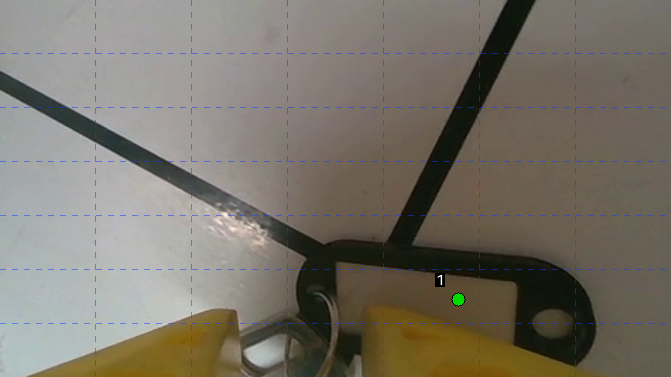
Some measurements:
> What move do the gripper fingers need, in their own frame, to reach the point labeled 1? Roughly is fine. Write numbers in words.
Three centimetres right, zero centimetres up, zero centimetres forward.
